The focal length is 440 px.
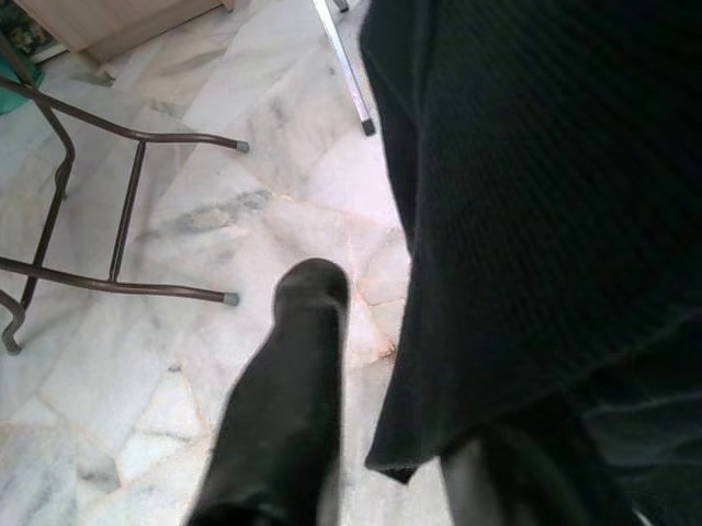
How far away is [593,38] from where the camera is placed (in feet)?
0.182

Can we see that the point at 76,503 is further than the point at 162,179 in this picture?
No

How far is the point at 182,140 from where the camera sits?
949 millimetres

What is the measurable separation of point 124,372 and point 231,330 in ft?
0.849

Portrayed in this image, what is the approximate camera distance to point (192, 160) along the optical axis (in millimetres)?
1069

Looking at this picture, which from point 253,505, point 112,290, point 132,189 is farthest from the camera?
point 132,189

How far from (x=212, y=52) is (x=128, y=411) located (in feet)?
3.145

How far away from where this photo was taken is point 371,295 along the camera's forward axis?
785 millimetres

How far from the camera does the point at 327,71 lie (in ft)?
3.385

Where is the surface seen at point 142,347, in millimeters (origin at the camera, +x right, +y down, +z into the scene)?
(-432, 168, 916)

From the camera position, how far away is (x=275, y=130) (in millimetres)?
1009

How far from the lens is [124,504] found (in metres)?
0.786

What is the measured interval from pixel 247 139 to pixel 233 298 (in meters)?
0.392

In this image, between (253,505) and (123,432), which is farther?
(123,432)

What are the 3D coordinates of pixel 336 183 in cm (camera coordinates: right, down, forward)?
(-2.9, -16.8, 89.4)

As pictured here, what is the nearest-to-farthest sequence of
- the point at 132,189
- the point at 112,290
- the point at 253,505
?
the point at 253,505, the point at 112,290, the point at 132,189

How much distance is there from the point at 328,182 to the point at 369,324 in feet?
1.025

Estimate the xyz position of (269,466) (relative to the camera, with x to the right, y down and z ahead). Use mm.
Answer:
(-12, 31, 68)

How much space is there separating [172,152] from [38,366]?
58.0cm

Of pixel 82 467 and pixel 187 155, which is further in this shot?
pixel 187 155

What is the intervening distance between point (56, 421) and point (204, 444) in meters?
0.366

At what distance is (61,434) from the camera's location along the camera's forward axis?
2.920 ft

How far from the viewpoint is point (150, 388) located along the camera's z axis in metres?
0.870
